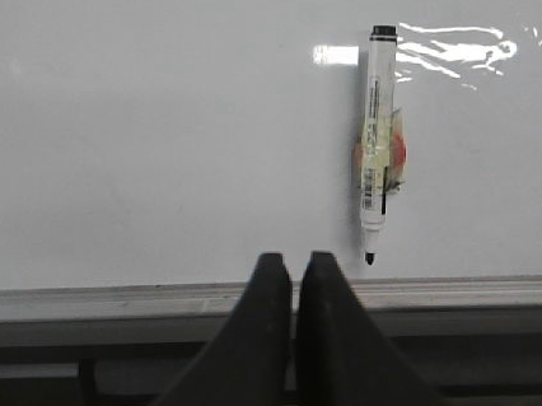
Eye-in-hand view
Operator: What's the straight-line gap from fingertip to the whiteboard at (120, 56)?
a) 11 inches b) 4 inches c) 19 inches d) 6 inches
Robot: a
